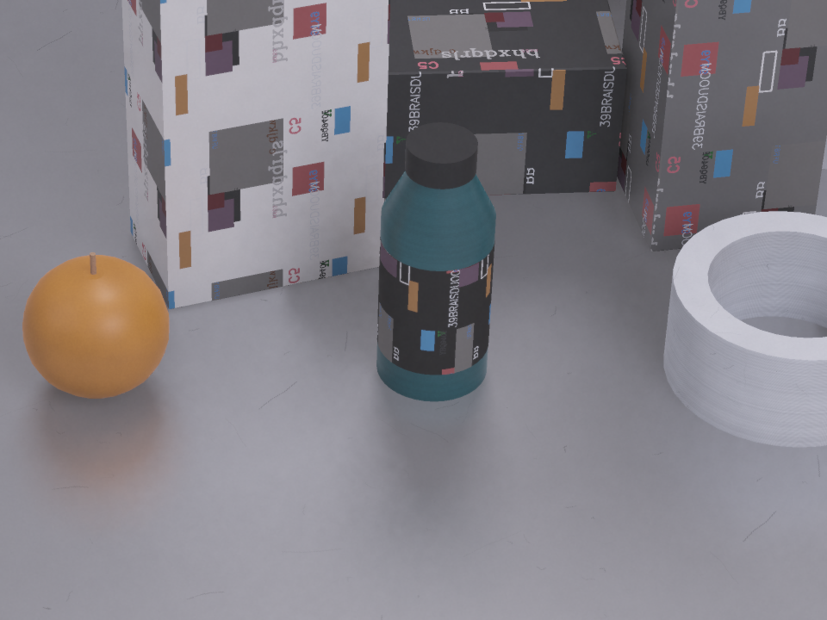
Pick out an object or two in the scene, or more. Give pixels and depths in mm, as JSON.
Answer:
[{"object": "box", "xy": [511, 89], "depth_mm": 1298}]

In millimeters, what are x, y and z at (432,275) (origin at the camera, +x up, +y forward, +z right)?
(15, 1171, 8)

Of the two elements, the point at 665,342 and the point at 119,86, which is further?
the point at 119,86

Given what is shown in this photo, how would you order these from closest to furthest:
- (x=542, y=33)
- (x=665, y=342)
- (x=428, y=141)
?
(x=428, y=141) < (x=665, y=342) < (x=542, y=33)

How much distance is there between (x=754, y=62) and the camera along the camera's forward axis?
4.094 feet

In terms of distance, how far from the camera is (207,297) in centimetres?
126.1

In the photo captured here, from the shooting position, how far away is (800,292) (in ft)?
4.127

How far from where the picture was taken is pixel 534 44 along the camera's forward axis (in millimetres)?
1310

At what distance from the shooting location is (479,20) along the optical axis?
1325 millimetres

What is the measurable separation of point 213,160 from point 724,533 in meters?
0.274

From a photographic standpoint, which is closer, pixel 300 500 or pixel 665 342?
pixel 300 500

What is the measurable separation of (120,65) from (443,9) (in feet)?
0.601

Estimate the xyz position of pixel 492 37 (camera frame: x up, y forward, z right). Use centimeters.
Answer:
(12.8, 131.4, 3.7)

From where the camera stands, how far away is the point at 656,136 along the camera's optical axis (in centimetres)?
127.2

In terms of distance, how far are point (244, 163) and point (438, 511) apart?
0.598ft

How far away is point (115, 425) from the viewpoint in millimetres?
1194

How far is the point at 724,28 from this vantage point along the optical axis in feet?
4.046

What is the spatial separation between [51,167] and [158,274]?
112mm
